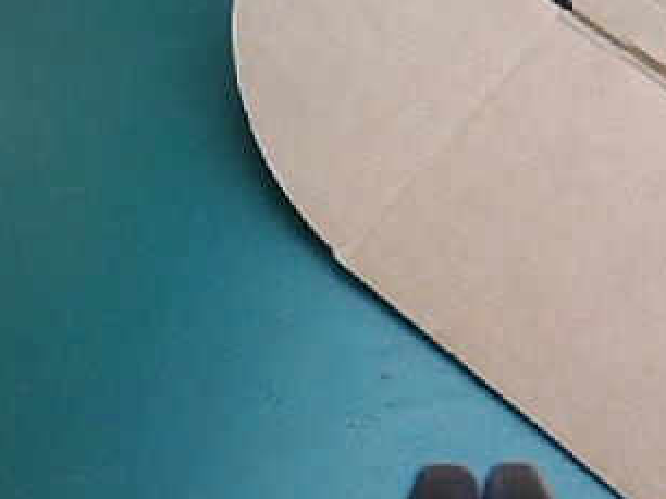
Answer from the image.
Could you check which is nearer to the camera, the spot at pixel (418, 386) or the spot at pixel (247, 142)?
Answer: the spot at pixel (418, 386)
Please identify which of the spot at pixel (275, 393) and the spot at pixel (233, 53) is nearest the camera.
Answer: the spot at pixel (275, 393)
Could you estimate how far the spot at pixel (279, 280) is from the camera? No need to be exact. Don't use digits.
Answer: twenty-nine centimetres
